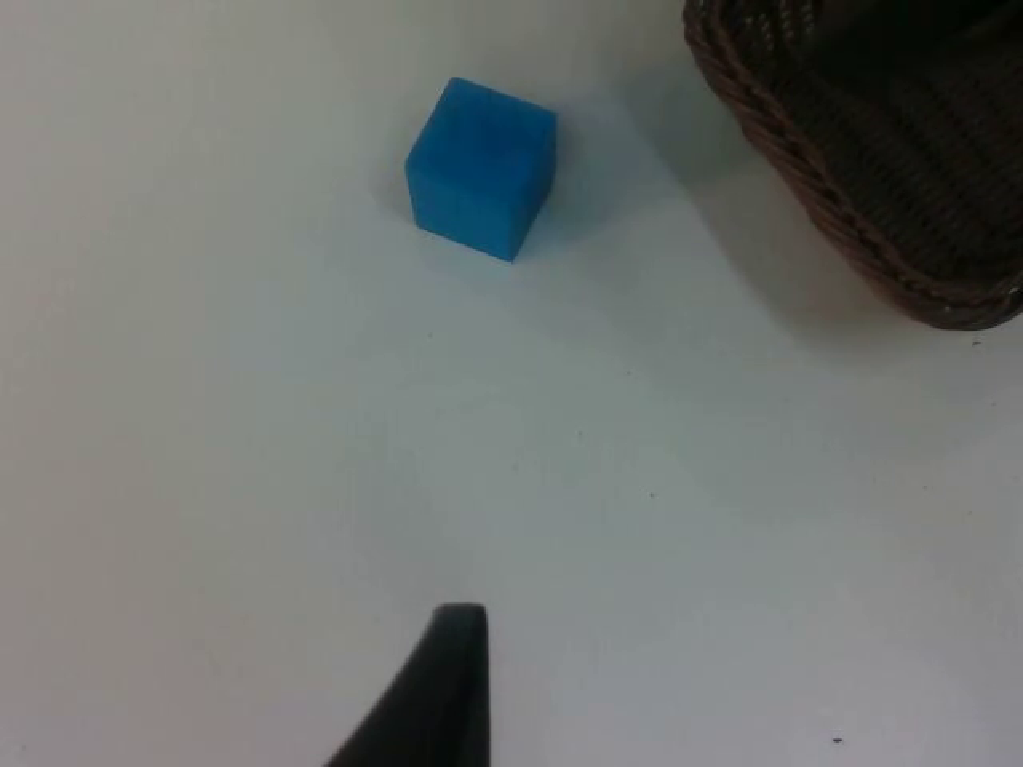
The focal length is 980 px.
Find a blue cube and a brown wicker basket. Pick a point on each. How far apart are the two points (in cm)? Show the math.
Blue cube: pixel (481, 160), depth ≈ 40.7 cm
Brown wicker basket: pixel (907, 168), depth ≈ 44.6 cm
Gap in the image plane ≈ 19.0 cm
Depth gap = 44.6 - 40.7 = 3.9 cm
Total distance = √(gap in the image plane² + depth gap²) = √(19.0² + 3.9²) = 19.4 cm
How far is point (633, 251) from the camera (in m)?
0.45
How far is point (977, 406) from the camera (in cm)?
42.1
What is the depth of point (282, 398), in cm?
42.1
